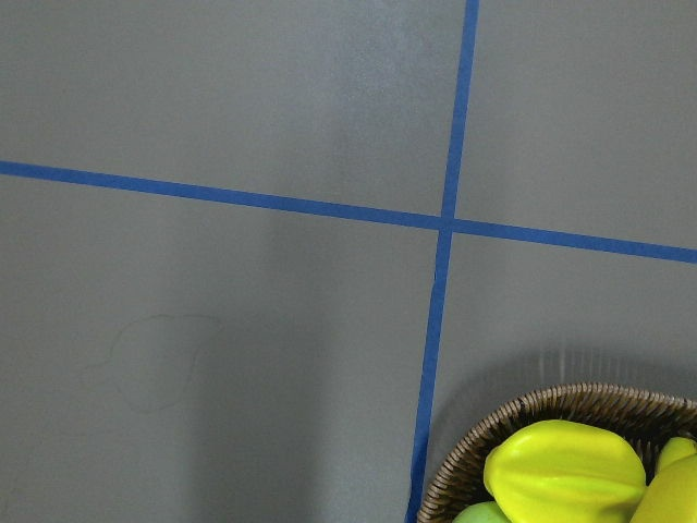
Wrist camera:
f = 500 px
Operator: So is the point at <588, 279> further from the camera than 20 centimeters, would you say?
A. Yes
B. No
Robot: A
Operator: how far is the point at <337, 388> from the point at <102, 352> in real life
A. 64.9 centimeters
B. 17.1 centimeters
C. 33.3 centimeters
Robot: B
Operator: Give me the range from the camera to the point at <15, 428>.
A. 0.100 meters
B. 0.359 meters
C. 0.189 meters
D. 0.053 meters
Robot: B
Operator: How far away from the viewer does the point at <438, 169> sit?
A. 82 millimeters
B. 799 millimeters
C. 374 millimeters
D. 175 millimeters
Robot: C
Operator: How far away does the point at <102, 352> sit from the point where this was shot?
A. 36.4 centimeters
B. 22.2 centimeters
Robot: A
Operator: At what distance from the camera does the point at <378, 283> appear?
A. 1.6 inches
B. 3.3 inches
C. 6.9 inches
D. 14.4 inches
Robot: D
